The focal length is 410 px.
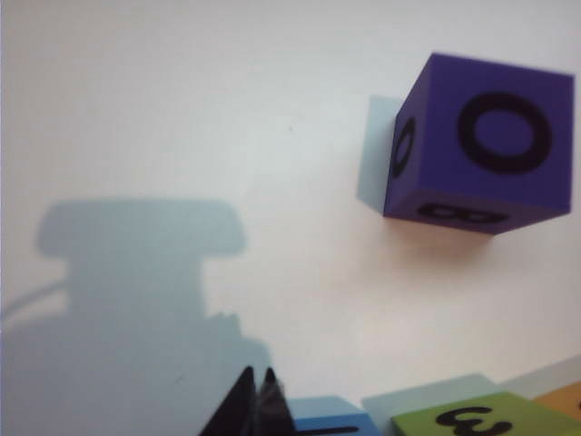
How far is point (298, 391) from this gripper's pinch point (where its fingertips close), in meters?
0.082

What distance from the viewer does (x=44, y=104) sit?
195mm

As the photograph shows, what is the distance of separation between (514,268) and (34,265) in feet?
0.680

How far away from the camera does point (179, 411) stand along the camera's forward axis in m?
0.168

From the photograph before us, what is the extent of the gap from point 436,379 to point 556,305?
0.198 feet

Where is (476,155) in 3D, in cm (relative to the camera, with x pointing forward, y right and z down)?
(13.7, 5.9, -2.1)

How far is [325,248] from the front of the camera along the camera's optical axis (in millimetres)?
181

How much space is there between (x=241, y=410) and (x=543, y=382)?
146 mm

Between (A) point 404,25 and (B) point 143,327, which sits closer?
(B) point 143,327

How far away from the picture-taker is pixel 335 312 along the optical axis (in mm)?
176

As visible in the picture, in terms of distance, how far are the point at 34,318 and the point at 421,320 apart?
0.538 ft

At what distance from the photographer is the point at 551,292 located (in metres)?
0.177

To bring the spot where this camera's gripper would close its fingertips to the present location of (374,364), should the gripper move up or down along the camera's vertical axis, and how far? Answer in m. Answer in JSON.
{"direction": "down", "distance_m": 0.022}

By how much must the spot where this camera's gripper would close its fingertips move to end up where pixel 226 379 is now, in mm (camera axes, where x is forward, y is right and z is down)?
(75, -20, 28)

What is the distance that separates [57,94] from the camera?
0.196m

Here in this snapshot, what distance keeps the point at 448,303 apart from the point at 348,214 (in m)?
0.057

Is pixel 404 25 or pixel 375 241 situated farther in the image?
pixel 404 25

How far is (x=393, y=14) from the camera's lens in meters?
0.205

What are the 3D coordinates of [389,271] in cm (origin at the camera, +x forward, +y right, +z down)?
(17.9, 4.0, 2.3)

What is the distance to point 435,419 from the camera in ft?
0.499

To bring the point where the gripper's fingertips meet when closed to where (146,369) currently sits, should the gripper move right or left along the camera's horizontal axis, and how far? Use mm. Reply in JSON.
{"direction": "left", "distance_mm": 53}

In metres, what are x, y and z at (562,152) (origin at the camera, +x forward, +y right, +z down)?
(0.137, 0.087, -0.022)

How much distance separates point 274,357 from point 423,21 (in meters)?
0.174

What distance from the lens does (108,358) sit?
172 millimetres
